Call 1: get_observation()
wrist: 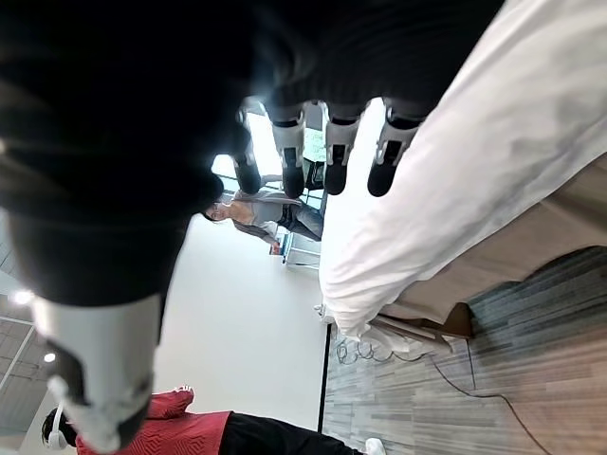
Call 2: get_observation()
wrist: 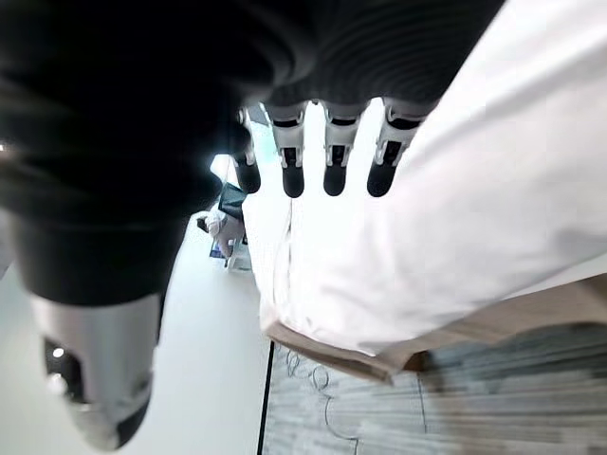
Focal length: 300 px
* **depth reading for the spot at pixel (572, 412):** 58.4cm
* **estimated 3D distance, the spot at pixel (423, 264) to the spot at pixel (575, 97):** 15.4cm
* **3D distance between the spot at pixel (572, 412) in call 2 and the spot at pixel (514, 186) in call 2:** 68.8cm
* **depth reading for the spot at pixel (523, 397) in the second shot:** 68.0cm
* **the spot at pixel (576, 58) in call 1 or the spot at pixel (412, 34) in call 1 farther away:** The spot at pixel (576, 58) in call 1
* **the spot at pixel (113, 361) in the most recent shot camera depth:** 7.6cm
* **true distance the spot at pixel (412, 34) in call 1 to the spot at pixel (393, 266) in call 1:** 55.9cm
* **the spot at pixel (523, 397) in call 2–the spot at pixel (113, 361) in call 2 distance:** 89.9cm
